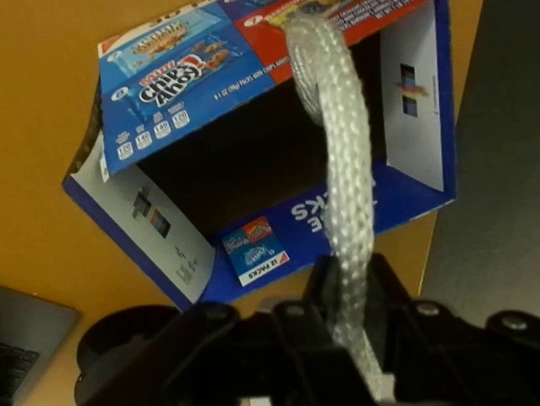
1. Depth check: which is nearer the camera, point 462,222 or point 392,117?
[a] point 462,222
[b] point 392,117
[b] point 392,117
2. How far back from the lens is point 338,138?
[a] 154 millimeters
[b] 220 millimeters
[a] 154 millimeters
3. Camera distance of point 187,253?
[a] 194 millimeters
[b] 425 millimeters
[b] 425 millimeters
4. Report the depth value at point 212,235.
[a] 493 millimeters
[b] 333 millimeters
[a] 493 millimeters
